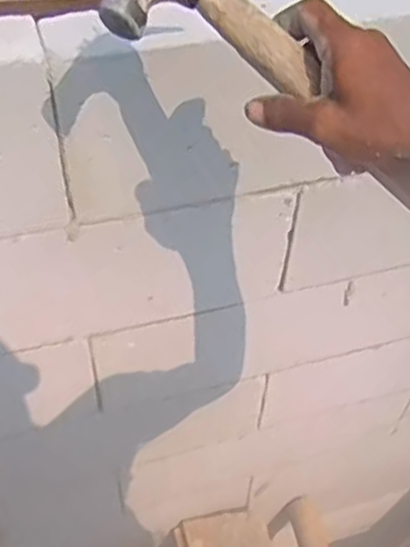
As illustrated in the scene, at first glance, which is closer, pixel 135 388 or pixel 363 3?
pixel 363 3

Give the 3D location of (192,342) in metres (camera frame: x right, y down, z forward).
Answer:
(-0.017, 0.098, 0.992)

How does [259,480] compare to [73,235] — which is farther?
[259,480]

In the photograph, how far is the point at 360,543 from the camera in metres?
2.32

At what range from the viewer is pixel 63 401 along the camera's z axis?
1.01 metres

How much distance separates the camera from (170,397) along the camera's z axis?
1093mm

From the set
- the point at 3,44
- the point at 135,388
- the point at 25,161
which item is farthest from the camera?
the point at 135,388

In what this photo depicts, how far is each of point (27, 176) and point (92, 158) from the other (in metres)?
0.07

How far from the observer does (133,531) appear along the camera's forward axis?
1493 mm

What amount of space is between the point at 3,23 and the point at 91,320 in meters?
0.38

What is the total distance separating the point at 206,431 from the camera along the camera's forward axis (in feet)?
4.11

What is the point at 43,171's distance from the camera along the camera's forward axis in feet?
2.31

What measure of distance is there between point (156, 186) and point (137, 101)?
112 millimetres

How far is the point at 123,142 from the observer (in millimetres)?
701

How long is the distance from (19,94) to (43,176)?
0.10 meters

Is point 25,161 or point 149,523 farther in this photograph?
point 149,523

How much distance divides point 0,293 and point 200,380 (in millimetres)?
372

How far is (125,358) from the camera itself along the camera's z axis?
97.6 centimetres

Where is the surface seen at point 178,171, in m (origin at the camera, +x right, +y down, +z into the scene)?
(-0.027, -0.108, 0.752)

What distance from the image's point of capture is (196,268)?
0.88 m

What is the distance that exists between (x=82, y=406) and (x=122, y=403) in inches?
2.40

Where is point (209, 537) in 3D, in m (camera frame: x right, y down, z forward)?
(0.009, 0.557, 1.436)

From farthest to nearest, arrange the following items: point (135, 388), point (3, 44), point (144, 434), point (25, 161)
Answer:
point (144, 434), point (135, 388), point (25, 161), point (3, 44)
